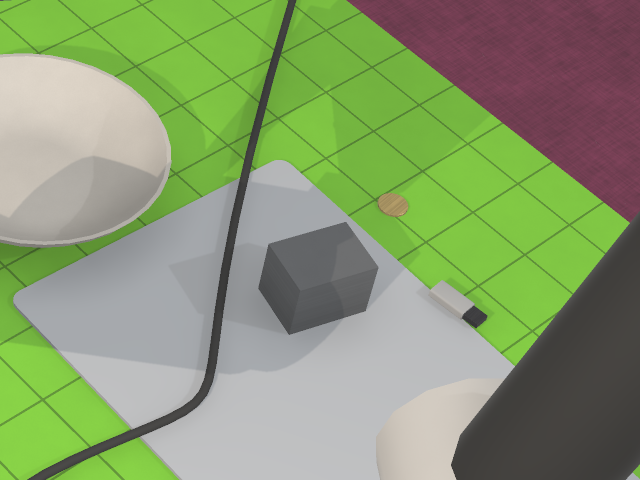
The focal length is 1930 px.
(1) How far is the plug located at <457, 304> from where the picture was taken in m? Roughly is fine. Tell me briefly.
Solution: The camera is 1.3 meters from the plug located at <457, 304>.
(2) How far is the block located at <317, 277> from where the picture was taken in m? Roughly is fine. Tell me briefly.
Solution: The camera is 1.2 meters from the block located at <317, 277>.
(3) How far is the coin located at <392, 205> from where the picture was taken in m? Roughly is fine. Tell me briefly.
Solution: The camera is 1.4 meters from the coin located at <392, 205>.
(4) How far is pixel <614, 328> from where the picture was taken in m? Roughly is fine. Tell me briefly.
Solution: The camera is 0.8 meters from pixel <614, 328>.
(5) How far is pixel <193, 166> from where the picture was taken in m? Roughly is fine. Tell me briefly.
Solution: The camera is 1.3 meters from pixel <193, 166>.
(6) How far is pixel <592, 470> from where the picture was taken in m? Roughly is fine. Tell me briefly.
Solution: The camera is 0.9 meters from pixel <592, 470>.
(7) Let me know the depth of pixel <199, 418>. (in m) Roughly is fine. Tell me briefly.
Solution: It's 1.2 meters away.
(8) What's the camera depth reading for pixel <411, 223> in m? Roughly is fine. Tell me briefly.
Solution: Looks like 1.3 meters.
